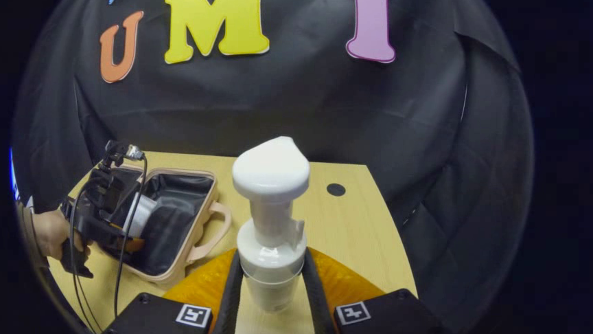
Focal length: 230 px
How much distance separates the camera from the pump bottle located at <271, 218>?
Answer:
Around 96 millimeters
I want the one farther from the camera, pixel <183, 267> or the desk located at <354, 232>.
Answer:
The desk located at <354, 232>
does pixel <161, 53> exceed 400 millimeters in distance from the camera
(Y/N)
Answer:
Y
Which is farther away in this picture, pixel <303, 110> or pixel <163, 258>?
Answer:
Pixel <303, 110>
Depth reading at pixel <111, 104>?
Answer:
Around 645 millimeters
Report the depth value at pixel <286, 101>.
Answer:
Around 650 millimeters
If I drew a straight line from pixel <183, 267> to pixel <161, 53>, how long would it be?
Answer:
Around 709 millimeters
